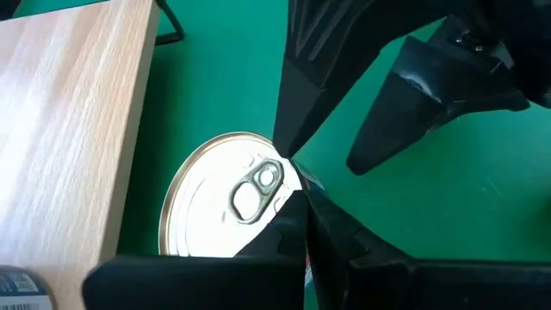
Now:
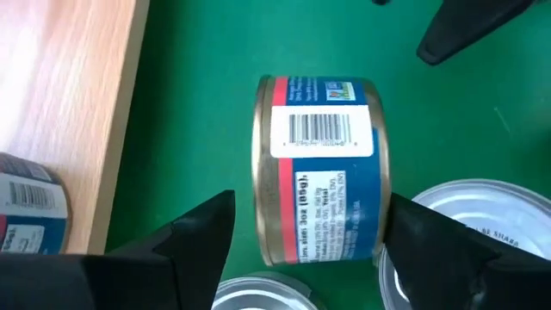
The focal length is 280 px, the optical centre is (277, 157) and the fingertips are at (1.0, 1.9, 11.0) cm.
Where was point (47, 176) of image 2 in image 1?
[34, 287]
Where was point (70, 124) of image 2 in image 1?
[61, 220]
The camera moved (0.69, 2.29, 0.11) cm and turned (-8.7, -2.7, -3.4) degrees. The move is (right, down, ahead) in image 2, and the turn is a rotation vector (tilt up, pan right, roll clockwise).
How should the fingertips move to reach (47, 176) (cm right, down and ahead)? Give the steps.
Match in image 1: (34, 287)
Lens distortion: small
Without the rotation = (34, 287) rotated by (8.7, 2.7, 3.4) degrees = (62, 222)
Shift in y = 222 − 176 = 46 px
Pixels from centre = 222 − 157 = 65 px
Depth = (focal length × move down − pixels from centre × move ahead) / shift = (280 × 2.29 − 65 × 0.11) / 46 = (641.2 − 7.15) / 46 = 634.05 / 46 = 13.8 cm
Right of the camera ≈ -11.5 cm
Down from the camera ≈ 1.0 cm
From the fingertips = (right, down, depth) − fingertips = (-11.5, 1.0, 13.8) − (1.0, 1.9, 11.0) = (-12.5, -0.9, 2.8) cm
Between the fingers? no
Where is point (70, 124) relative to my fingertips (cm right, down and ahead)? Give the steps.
Match in image 1: (61, 220)
Lens distortion: small
Without the rotation = (61, 220) rotated by (8.7, 2.7, 3.4) degrees = (83, 163)
Shift in y = 163 − 124 = 39 px
Pixels from centre = 163 − 157 = 6 px
Depth = (focal length × move down − pixels from centre × move ahead) / shift = (280 × 2.29 − 6 × 0.11) / 39 = (641.2 − 0.66) / 39 = 640.54 / 39 = 16.4 cm
Right of the camera ≈ -12.3 cm
Down from the camera ≈ -2.0 cm
From the fingertips = (right, down, depth) − fingertips = (-12.3, -2.0, 16.4) − (1.0, 1.9, 11.0) = (-13.3, -3.9, 5.4) cm
Between the fingers? no
